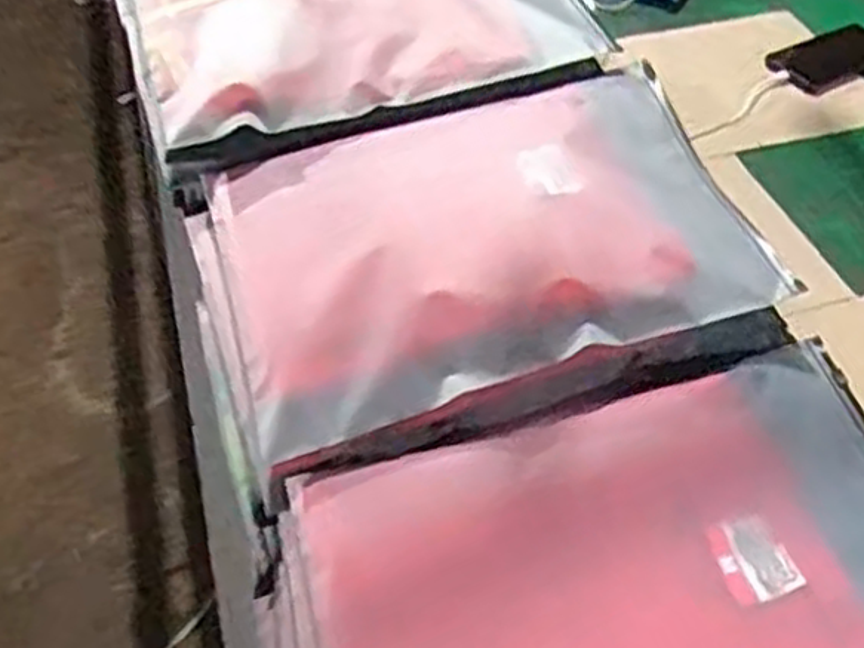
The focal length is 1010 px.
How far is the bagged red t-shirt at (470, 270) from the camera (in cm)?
68.3
